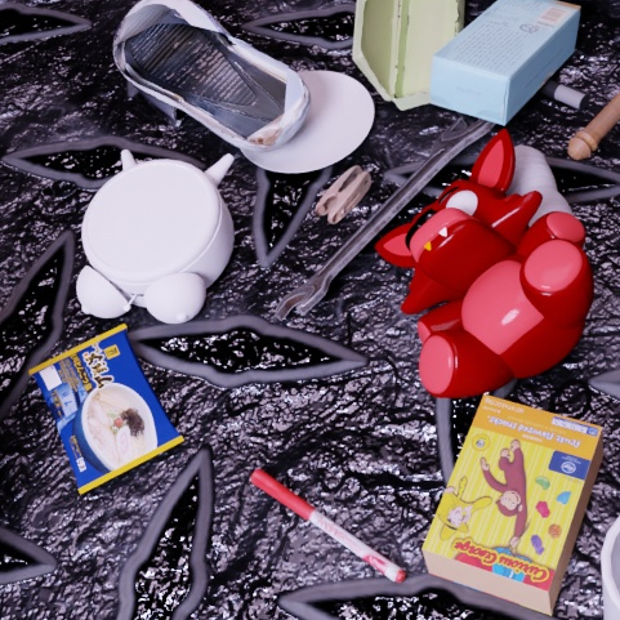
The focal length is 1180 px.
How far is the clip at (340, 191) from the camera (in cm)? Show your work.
Edges: (320, 216), (368, 170)
Physical size ≈ 5.9 cm
Size in pixels = √((368 − 320)² + (216 − 170)²) = 66 px
Depth = focal length × physical size / size in pixels = 1180 × 5.9 / 66 = 105.5 cm
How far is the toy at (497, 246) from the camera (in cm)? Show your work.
Edges: (484, 147), (555, 364)
Physical size ≈ 17.8 cm
Size in pixels = √((555 − 484)² + (364 − 147)²) = 228 px
Depth = focal length × physical size / size in pixels = 1180 × 17.8 / 228 = 92.1 cm
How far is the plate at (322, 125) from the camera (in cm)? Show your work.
Edges: (351, 77), (283, 174)
Physical size ≈ 11.4 cm
Size in pixels = √((351 − 283)² + (174 − 77)²) = 118 px
Depth = focal length × physical size / size in pixels = 1180 × 11.4 / 118 = 114.0 cm
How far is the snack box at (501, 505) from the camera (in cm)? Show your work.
Edges: (543, 412), (483, 592)
Physical size ≈ 13.3 cm
Size in pixels = √((543 − 483)² + (592 − 412)²) = 190 px
Depth = focal length × physical size / size in pixels = 1180 × 13.3 / 190 = 82.6 cm
